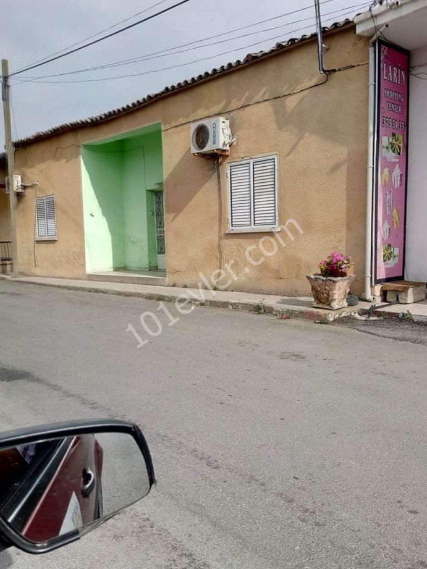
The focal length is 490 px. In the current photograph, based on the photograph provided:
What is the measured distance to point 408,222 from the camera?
29.6 ft

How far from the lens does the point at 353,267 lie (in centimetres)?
887

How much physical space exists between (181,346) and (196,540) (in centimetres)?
414

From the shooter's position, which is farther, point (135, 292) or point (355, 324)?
point (135, 292)

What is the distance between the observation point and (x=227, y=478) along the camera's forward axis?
3.10m

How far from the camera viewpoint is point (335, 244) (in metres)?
9.08

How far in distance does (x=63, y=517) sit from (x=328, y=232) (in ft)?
27.3

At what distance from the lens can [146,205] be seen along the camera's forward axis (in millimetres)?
15424

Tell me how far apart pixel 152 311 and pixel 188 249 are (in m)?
3.00

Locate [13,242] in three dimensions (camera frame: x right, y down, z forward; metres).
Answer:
(-7.33, -1.54, 17.93)

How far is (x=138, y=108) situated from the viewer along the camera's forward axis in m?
13.1

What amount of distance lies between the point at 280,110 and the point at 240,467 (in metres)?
8.11

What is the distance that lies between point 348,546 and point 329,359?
3.48m

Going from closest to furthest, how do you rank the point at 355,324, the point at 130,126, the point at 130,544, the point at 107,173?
the point at 130,544
the point at 355,324
the point at 130,126
the point at 107,173

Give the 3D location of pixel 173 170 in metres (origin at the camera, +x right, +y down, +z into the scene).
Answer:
(-0.99, -2.86, 12.25)

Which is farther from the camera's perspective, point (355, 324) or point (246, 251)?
point (246, 251)

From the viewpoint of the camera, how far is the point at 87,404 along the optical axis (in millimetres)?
4436

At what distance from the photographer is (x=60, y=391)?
4847 mm

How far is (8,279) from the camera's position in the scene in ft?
58.2

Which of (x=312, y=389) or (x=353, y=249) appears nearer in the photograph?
(x=312, y=389)

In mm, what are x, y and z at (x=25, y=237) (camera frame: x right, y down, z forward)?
(-7089, -1775, 18488)

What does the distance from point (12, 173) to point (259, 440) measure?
16564 mm

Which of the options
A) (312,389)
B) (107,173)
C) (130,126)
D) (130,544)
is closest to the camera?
(130,544)
